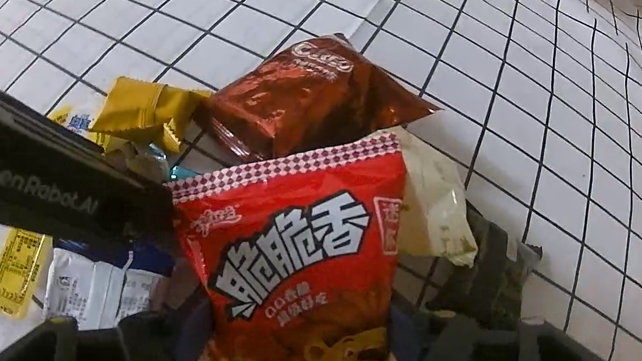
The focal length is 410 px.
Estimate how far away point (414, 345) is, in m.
0.10
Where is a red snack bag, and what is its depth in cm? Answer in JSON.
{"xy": [290, 244], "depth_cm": 13.2}
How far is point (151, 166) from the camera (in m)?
0.19
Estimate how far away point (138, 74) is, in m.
0.23
